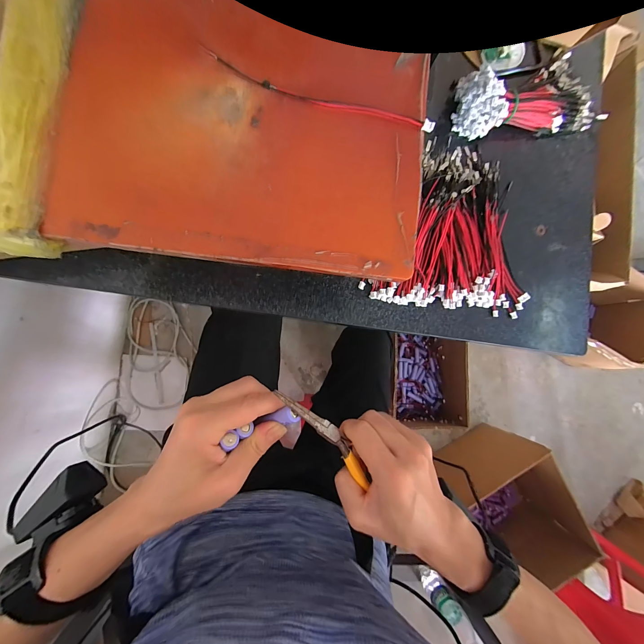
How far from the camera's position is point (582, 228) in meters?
0.344

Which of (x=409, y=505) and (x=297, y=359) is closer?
(x=409, y=505)

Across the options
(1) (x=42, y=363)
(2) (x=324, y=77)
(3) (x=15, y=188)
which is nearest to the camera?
(3) (x=15, y=188)

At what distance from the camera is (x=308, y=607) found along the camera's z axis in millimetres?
197

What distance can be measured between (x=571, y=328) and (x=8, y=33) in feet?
1.726

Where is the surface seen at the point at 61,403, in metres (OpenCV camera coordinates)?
(-0.685, 0.216, 0.744)

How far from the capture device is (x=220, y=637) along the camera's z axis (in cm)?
17.1

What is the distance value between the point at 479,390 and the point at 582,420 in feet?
1.737

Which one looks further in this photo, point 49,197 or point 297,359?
point 297,359

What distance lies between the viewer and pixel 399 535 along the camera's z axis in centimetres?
21.0

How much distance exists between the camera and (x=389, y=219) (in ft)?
0.593

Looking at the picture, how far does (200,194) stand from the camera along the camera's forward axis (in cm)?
16.8

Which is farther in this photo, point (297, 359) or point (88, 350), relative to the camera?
point (297, 359)

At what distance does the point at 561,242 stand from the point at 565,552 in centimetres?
121.4

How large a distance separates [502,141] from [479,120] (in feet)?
0.194

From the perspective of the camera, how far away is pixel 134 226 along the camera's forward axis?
16.2cm

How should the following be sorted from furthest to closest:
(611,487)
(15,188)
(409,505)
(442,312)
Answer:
1. (611,487)
2. (442,312)
3. (409,505)
4. (15,188)

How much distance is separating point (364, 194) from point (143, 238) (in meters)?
0.135

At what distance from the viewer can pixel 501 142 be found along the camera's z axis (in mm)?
336

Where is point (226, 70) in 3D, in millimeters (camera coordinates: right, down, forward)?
(-59, -156, 175)

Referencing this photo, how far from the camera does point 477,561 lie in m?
0.223

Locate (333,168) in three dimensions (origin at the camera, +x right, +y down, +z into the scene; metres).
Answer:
(0.007, -0.098, 0.180)

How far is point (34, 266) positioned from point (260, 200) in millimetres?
250
